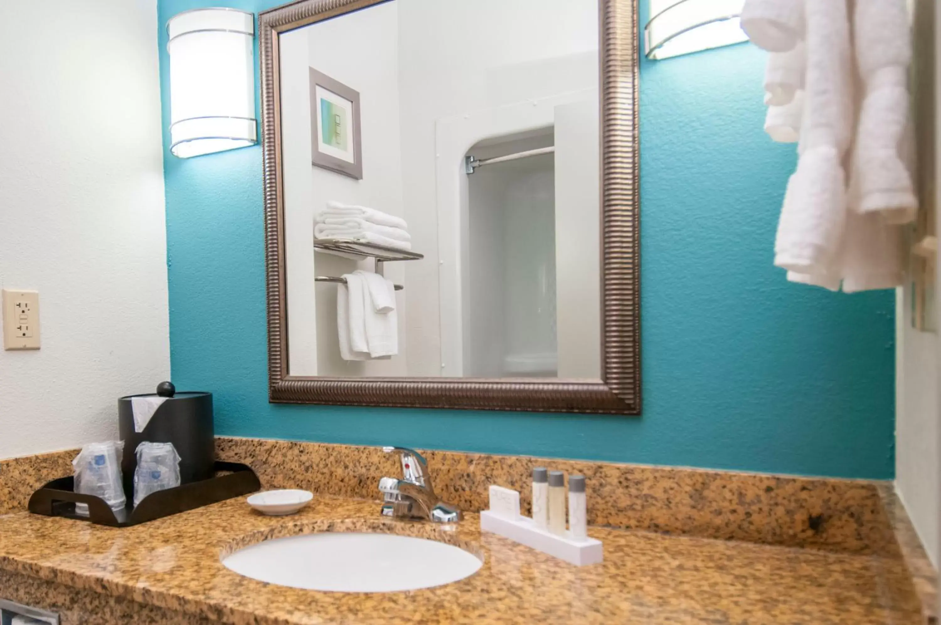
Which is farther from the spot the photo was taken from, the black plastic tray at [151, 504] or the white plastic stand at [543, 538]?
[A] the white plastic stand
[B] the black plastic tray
[B] the black plastic tray
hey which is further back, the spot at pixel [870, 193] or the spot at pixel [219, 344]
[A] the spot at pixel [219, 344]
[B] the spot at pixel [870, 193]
[A] the spot at pixel [219, 344]
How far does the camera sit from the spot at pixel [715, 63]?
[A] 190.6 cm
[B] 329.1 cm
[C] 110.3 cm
[C] 110.3 cm
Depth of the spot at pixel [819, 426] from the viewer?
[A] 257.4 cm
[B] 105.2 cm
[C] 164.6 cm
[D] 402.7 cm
[B] 105.2 cm
